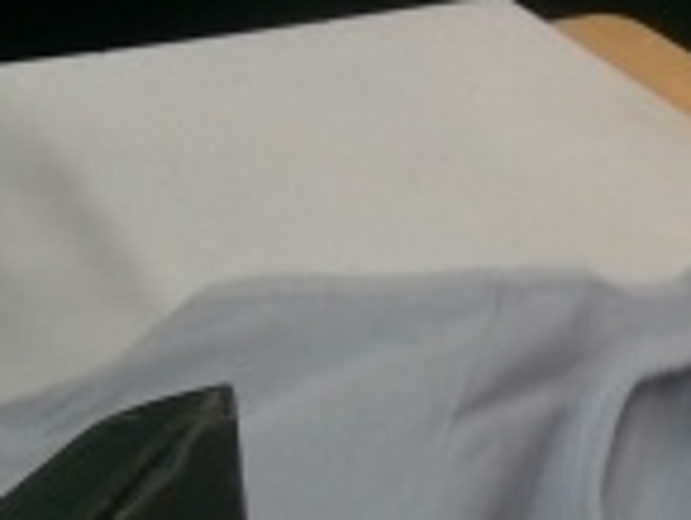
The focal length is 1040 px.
(1) Estimate the camera's range to pixel (650, 97). Use cm. Just the number.
Solution: 56.8
(2) Let me check the distance from pixel (650, 97) to pixel (369, 250). Use cm. Just the number.
Solution: 22.3
(3) the camera and pixel (469, 360) more than 16 cm apart? Write 1 for yes and 0 for no.
Solution: 1
